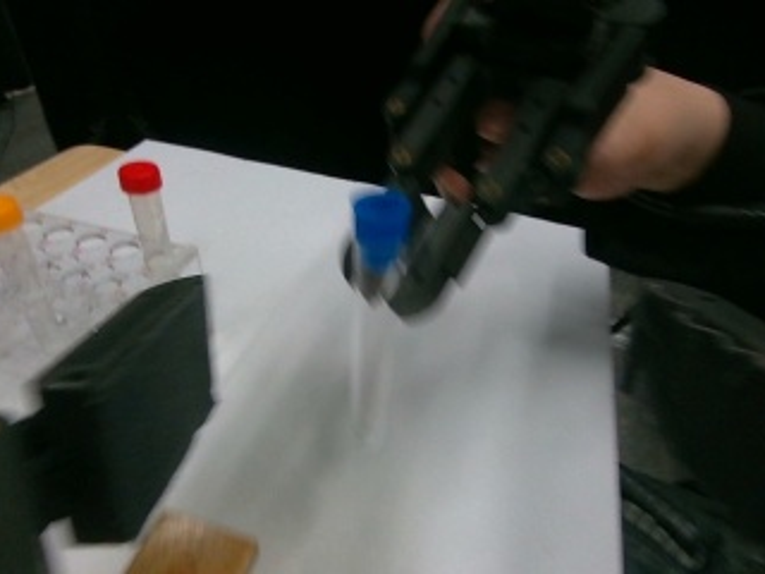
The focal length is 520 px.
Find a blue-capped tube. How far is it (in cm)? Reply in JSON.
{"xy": [383, 209], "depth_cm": 14.6}
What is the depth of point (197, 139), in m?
1.42
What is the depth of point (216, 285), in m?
0.40
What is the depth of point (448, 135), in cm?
19.1
